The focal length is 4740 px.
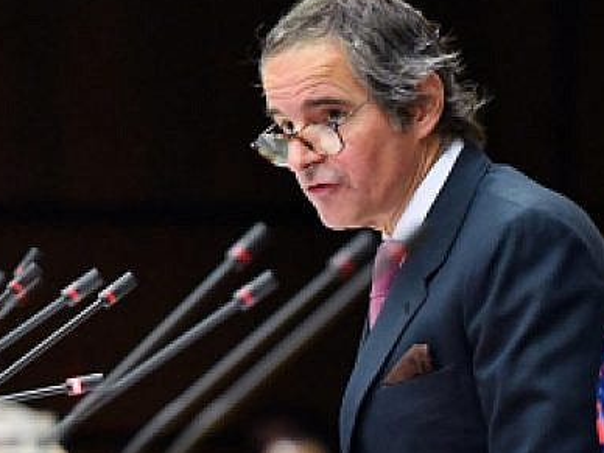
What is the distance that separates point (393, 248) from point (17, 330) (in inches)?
25.8

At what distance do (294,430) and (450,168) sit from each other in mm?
7154

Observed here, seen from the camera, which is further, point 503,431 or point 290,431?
point 290,431

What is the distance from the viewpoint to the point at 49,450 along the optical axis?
3213 millimetres

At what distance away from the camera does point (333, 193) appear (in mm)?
7431

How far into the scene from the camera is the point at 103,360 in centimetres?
1461

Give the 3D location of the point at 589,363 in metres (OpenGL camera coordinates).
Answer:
(0.41, -0.19, -6.73)

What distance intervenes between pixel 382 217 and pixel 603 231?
7.02 metres

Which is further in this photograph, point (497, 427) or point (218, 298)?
point (218, 298)

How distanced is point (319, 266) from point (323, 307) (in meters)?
10.4

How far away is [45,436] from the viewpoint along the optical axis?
317 centimetres

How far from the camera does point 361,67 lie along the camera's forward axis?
743 centimetres

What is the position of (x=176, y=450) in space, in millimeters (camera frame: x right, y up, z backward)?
(-109, -195, -4119)

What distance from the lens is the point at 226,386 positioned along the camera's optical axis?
44.6 ft

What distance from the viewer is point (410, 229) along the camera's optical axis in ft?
23.7

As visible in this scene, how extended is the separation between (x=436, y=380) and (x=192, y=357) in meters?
7.88

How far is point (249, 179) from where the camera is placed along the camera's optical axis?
48.0 ft

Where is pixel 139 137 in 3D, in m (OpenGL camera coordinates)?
(-0.50, 0.27, -14.60)

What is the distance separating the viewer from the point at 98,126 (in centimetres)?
1456

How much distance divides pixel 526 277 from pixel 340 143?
2.22 ft

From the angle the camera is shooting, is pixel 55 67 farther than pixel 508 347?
Yes
